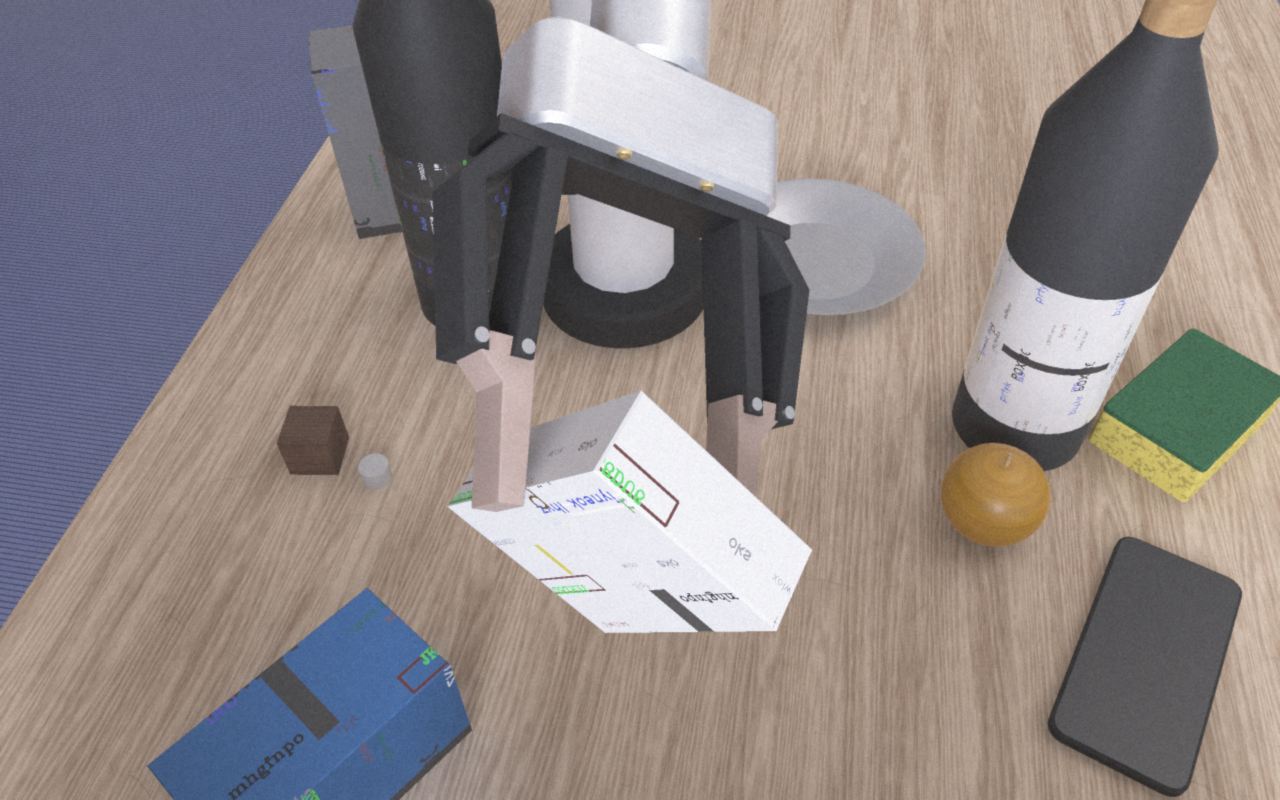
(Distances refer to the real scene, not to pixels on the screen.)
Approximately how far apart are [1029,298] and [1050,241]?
0.04 m

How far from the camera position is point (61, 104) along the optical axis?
2.26 meters

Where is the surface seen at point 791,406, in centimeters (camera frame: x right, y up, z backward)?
(5.3, -0.2, -35.8)

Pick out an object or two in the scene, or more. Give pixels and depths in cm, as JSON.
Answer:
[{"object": "sponge", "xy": [1187, 413], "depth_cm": 66.4}, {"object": "phone", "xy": [1147, 666], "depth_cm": 58.0}]

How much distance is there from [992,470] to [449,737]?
0.35 meters

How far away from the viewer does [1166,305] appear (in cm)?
78.6

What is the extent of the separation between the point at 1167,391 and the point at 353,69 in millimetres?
609

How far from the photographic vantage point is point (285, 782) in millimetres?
475

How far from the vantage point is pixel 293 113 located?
221.6 cm

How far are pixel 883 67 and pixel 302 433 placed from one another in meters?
0.68

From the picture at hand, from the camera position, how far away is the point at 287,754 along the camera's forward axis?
48.4cm

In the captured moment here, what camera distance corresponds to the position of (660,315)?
2.447ft

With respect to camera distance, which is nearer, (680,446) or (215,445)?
(680,446)

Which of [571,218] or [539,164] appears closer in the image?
[539,164]

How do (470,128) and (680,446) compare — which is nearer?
(680,446)

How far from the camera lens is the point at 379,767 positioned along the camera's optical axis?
1.678 feet

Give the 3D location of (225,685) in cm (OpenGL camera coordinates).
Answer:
(-23.9, -16.5, -59.3)

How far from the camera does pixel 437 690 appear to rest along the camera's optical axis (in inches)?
20.34
